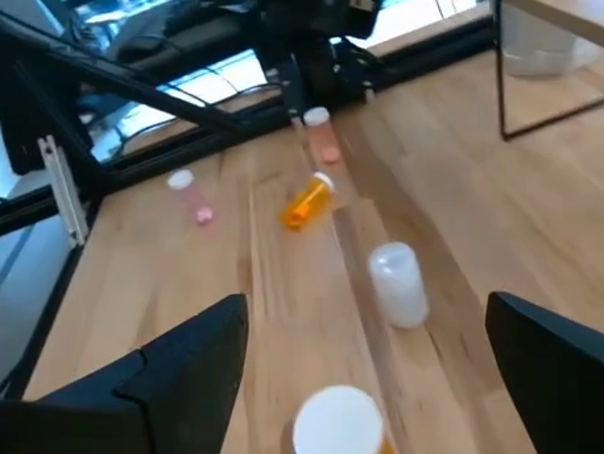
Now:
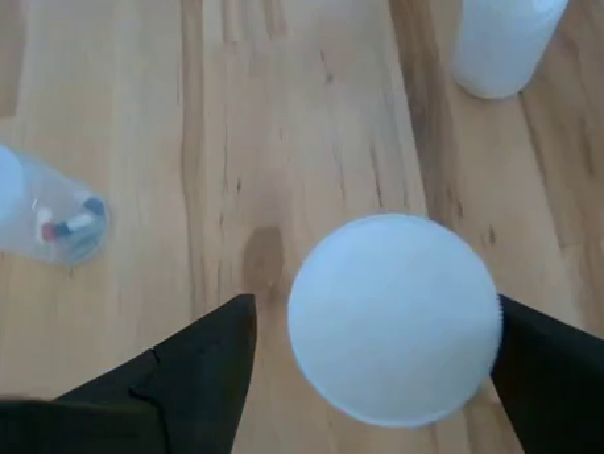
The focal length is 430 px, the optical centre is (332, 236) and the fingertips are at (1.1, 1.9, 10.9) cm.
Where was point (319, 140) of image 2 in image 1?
[319, 366]
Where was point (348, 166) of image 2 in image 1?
[336, 378]
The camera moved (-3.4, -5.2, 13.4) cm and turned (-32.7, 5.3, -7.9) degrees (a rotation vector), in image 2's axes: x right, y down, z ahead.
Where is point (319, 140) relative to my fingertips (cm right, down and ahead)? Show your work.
Same point in image 1: (319, 366)
Lens distortion: small
Without the rotation = (319, 366) rotated by (32.7, -5.3, 7.9) degrees = (278, 108)
Parallax in x = 278 − 319 = -41 px
Pixels from centre = 278 − 332 = -54 px
Depth = (focal length × move right − pixels from centre × move ahead) ÷ parallax = (430 × (-3.4) − (-54) × 13.4) ÷ (-41) = (-1462 − (-723.6)) ÷ (-41) = -738.4 ÷ (-41) = 18.0 cm
Right of the camera = (x − centre x) × depth ÷ focal length = (319 − 332) × 18.0 ÷ 430 = -0.5 cm
Down from the camera = (y − centre y) × depth ÷ focal length = (140 − 236) × 18.0 ÷ 430 = -4.0 cm
From the fingertips = (right, down, depth) − fingertips = (-0.5, -4.0, 18.0) − (1.1, 1.9, 10.9) = (-1.6, -5.9, 7.1) cm
Would closing now pinch that exact spot? no
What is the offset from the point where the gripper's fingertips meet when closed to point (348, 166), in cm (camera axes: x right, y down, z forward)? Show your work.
Same point in image 1: (336, 378)
Lens distortion: small
Without the rotation = (336, 378) rotated by (32.7, -5.3, 7.9) degrees = (293, 122)
Parallax in x = 293 − 348 = -55 px
Pixels from centre = 293 − 332 = -39 px
Depth = (focal length × move right − pixels from centre × move ahead) ÷ parallax = (430 × (-3.4) − (-39) × 13.4) ÷ (-55) = (-1462 − (-522.6)) ÷ (-55) = -939.4 ÷ (-55) = 17.1 cm
Right of the camera = (x − centre x) × depth ÷ focal length = (348 − 332) × 17.1 ÷ 430 = 0.6 cm
Down from the camera = (y − centre y) × depth ÷ focal length = (166 − 236) × 17.1 ÷ 430 = -2.8 cm
From the fingertips = (right, down, depth) − fingertips = (0.6, -2.8, 17.1) − (1.1, 1.9, 10.9) = (-0.5, -4.7, 6.2) cm
Would closing now pinch that exact spot? no
